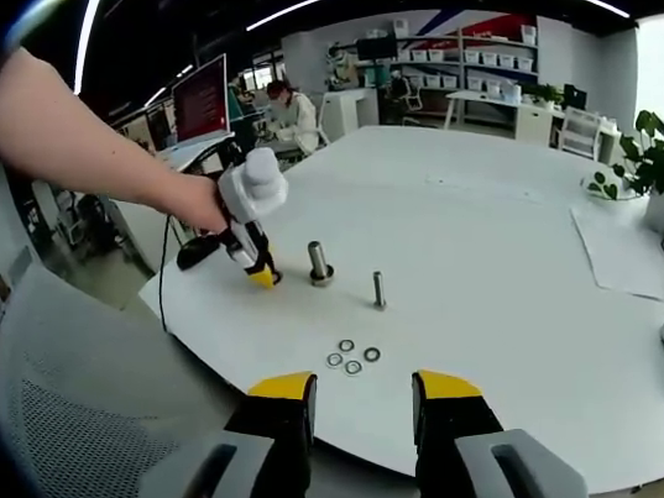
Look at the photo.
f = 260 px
Estimate the distance that separates point 547,262 and the stud at 319,262. Report lengths in cm. Tell me briefly. They're about 37.1 cm apart.
In this picture, how far from the camera is point 495,267 (cm)? Tell me briefly. About 34.1 cm from the camera.
Which sits in front relative to the camera, the bolt at 378,288 or the stud at 319,262? Tell me briefly. It's the bolt.
